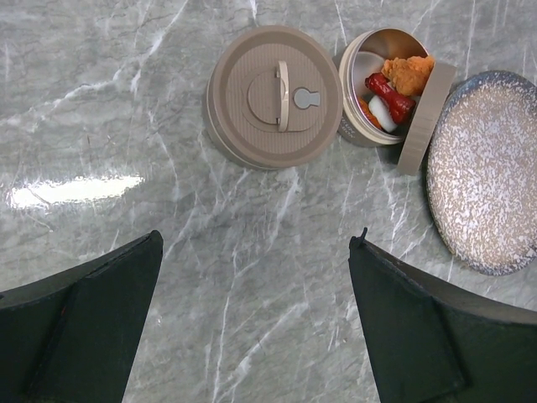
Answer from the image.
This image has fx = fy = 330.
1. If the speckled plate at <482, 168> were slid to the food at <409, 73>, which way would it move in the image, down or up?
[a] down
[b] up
[b]
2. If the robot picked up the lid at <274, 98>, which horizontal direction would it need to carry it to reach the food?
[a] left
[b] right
[b]
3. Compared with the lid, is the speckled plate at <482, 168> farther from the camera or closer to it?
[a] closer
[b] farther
[b]
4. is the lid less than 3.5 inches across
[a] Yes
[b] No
[b]
